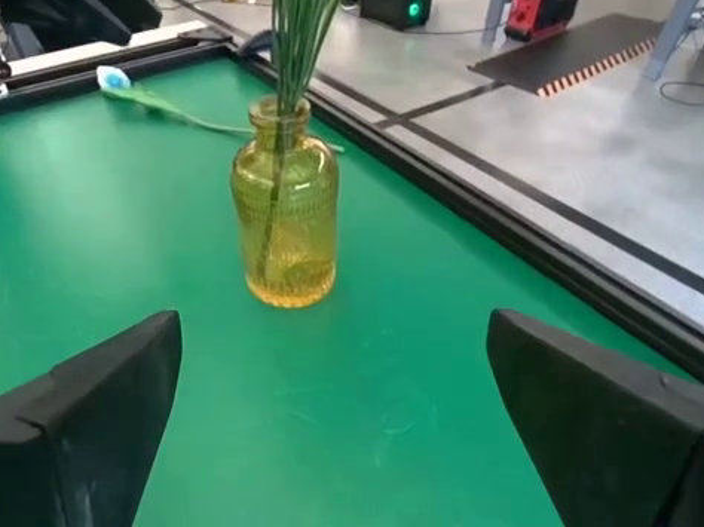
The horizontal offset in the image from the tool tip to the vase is 0.4 in left.
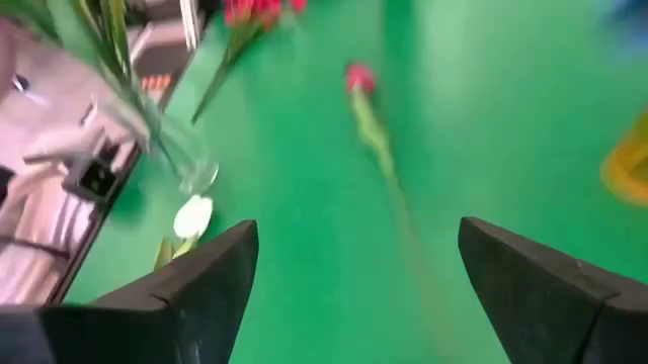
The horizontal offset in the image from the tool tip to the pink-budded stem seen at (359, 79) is 1.3 in right.
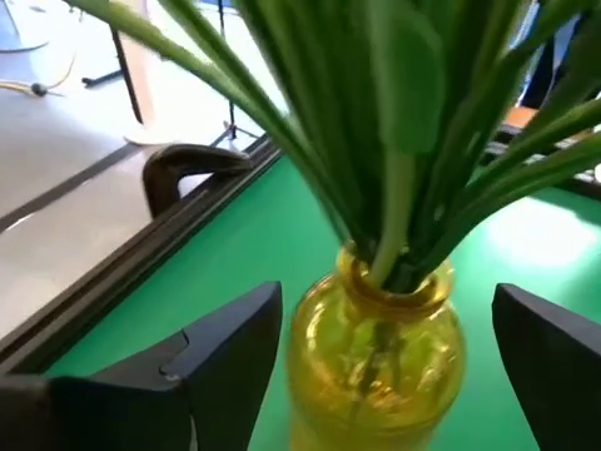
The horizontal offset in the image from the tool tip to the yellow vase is 0.2 in left.
